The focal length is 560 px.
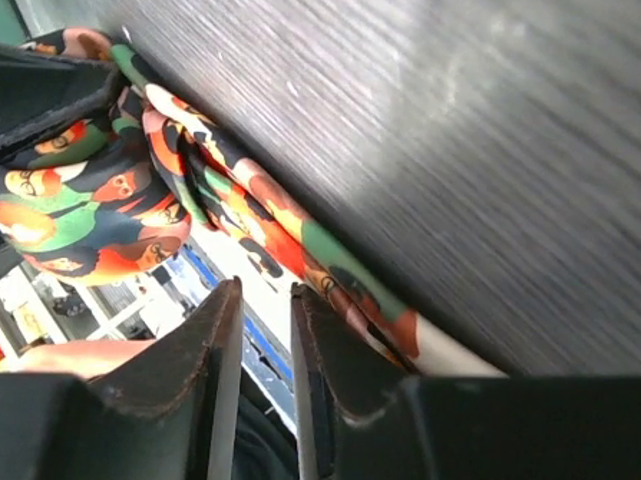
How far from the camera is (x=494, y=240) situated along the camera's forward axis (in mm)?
67

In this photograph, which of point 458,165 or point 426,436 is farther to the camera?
point 458,165

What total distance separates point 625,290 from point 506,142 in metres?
0.018

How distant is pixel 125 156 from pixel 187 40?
46mm

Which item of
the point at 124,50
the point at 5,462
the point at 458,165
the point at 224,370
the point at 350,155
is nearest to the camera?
the point at 5,462

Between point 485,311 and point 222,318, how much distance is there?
5.3cm

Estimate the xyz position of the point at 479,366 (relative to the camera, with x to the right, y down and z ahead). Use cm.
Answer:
(2.5, 2.0, 9.0)

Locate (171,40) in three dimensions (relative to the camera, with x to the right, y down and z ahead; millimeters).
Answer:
(-32, -43, 117)

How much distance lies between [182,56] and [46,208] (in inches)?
2.25

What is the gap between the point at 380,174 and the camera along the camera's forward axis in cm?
8.0

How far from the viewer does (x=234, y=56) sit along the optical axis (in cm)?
9.5

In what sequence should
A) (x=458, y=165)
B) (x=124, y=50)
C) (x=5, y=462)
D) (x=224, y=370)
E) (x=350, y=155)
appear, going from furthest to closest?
(x=124, y=50)
(x=224, y=370)
(x=350, y=155)
(x=458, y=165)
(x=5, y=462)

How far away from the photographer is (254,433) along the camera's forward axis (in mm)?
1017

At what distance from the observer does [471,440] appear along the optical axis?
0.034 m

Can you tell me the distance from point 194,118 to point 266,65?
0.147ft

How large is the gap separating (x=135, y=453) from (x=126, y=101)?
12.2cm

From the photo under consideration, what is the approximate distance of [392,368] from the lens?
0.090 metres

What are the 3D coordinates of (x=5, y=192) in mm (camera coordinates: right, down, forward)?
(-82, -12, 139)

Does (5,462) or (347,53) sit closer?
(5,462)

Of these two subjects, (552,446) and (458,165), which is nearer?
(552,446)

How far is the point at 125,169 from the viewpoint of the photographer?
14.3 cm

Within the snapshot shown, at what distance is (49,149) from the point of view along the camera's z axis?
141 mm

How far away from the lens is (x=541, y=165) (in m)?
0.053
